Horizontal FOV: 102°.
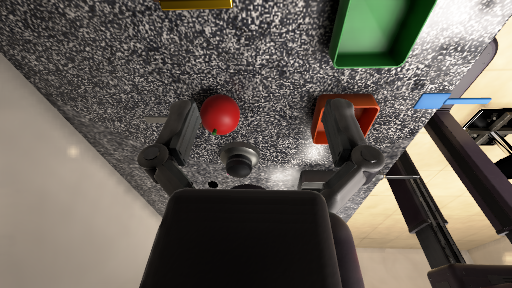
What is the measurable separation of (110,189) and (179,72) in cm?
43.5

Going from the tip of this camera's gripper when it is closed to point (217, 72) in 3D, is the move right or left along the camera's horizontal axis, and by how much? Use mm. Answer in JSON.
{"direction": "left", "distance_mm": 68}

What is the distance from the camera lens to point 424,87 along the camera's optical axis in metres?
0.368

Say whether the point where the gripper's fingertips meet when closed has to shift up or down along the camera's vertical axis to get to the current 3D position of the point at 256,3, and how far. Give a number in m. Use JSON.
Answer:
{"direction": "up", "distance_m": 0.168}

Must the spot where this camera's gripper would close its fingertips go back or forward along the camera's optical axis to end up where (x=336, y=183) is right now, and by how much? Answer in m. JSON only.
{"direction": "back", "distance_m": 0.039}

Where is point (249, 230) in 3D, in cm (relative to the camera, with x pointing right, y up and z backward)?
(-0.1, -1.5, -3.6)

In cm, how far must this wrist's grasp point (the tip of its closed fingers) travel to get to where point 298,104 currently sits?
30.2

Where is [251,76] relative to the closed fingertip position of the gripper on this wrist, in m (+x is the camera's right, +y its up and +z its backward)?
(-0.010, 0.097, -0.243)

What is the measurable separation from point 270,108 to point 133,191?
55.8 cm

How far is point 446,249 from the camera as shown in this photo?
28.37 inches

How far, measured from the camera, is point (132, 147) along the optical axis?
0.522m

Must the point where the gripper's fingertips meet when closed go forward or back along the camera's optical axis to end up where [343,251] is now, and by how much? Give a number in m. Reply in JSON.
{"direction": "back", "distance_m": 0.066}

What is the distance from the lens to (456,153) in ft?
3.421

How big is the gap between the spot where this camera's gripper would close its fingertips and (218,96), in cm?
26.7

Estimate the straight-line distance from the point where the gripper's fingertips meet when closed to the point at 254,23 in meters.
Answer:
0.235

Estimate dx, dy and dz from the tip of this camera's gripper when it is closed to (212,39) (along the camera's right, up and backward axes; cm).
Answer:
(-6.8, 13.8, -19.8)

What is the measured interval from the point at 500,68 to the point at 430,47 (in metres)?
1.588

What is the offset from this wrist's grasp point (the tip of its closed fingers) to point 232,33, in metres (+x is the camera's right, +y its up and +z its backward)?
(-0.037, 0.143, -0.190)

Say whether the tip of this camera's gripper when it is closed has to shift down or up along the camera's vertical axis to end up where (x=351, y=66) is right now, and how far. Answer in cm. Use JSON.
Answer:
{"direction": "up", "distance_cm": 9.2}

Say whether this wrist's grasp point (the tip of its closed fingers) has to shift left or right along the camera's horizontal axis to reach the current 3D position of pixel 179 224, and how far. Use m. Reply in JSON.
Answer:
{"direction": "left", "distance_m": 0.016}
